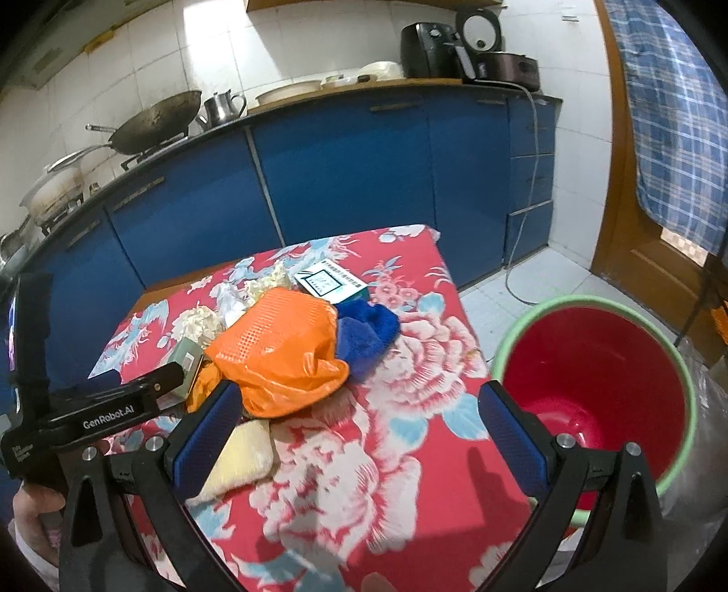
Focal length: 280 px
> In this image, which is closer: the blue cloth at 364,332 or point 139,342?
The blue cloth at 364,332.
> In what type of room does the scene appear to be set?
The scene appears to be set in a kitchen.
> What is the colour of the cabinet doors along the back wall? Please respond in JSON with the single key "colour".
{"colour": "blue"}
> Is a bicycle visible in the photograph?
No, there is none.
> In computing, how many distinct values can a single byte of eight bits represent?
256 values
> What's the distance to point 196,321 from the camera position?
Roughly 251 mm.
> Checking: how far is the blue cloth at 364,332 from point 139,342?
Roughly 367 mm.
